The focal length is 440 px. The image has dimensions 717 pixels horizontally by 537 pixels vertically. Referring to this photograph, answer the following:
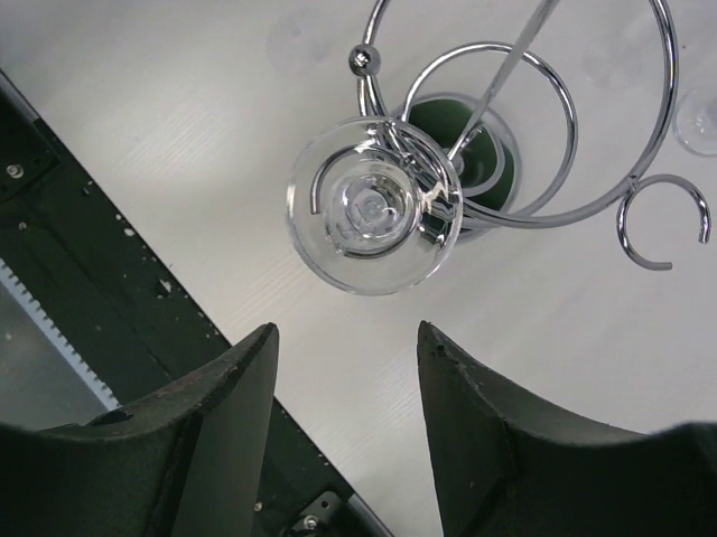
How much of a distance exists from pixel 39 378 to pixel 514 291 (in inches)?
18.42

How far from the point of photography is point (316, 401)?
0.425 m

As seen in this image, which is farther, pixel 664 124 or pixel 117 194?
pixel 117 194

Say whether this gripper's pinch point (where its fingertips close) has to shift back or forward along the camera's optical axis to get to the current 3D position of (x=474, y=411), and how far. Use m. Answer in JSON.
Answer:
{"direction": "back", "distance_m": 0.068}

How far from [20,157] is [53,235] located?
8.1 cm

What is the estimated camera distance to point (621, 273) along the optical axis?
432mm

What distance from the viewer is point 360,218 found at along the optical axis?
177 mm

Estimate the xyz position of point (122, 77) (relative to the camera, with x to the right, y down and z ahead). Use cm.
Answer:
(-23.3, -19.3, 43.0)

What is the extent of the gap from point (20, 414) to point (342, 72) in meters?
0.455

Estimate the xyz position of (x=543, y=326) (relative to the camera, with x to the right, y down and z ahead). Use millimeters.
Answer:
(182, 53, 430)

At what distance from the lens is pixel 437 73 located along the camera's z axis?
43.3 cm

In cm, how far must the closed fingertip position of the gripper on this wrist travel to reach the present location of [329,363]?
28.6

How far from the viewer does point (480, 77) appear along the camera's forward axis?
1.425 feet

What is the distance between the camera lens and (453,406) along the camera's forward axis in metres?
0.097

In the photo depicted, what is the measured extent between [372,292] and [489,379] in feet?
0.276

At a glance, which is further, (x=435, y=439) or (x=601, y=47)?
(x=601, y=47)

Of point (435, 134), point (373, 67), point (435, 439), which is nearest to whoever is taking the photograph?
point (435, 439)

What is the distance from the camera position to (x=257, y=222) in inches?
16.87

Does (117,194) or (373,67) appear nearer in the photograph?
(373,67)

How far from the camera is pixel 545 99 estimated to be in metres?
0.435

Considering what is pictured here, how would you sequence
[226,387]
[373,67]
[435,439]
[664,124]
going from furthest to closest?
1. [664,124]
2. [373,67]
3. [435,439]
4. [226,387]

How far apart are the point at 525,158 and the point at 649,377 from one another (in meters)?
0.249

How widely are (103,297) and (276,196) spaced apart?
192 millimetres

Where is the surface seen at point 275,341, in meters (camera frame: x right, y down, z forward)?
(-0.027, 0.022, 0.142)

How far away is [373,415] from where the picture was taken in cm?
42.5

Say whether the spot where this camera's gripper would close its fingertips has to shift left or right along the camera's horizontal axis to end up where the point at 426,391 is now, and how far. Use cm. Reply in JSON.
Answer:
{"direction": "right", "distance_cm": 2.4}

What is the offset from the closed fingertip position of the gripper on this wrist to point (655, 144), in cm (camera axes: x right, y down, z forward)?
(14.1, -7.9, 5.1)
